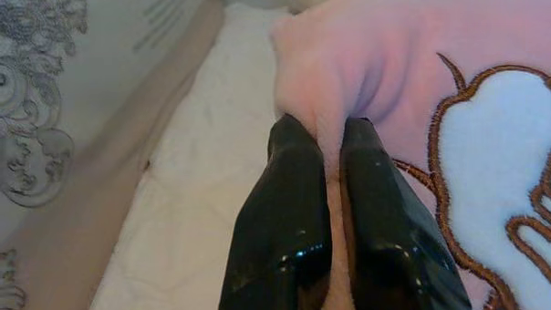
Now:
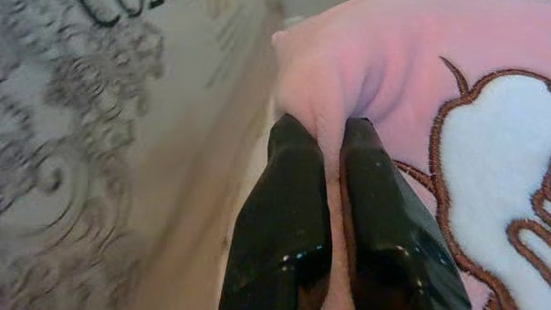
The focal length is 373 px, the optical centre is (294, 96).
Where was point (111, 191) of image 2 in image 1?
[45, 99]
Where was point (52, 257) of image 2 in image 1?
[0, 125]
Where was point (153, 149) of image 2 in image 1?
[80, 81]
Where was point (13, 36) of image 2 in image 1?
out of view
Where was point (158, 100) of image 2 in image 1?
[84, 48]
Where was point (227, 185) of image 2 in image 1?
[153, 125]
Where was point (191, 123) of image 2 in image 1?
[116, 72]
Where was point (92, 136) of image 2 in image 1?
[28, 59]
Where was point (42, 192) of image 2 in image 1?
out of view
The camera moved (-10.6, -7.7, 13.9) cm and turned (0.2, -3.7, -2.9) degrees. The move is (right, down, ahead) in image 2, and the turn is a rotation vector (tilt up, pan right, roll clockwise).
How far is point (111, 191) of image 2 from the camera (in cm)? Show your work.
In image 1: (45, 99)
Lens distortion: small
Without the rotation = (45, 99) rotated by (-0.2, 3.7, 2.9) degrees = (79, 89)
Disparity in y = 89 − 191 = -102 px
Pixels from centre = 89 − 96 = -7 px
Depth = (focal length × move down − pixels from centre × move ahead) / disparity = (373 × (-7.7) − (-7) × 13.9) / (-102) = (-2872.1 − (-97.3)) / (-102) = -2774.8 / (-102) = 27.2 cm
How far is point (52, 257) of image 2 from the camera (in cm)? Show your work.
In image 1: (0, 125)
Lens distortion: small
Without the rotation = (0, 125) rotated by (-0.2, 3.7, 2.9) degrees = (36, 111)
Disparity in y = 111 − 257 = -146 px
Pixels from centre = 111 − 96 = 15 px
Depth = (focal length × move down − pixels from centre × move ahead) / disparity = (373 × (-7.7) − 15 × 13.9) / (-146) = (-2872.1 − 208.5) / (-146) = -3080.6 / (-146) = 21.1 cm
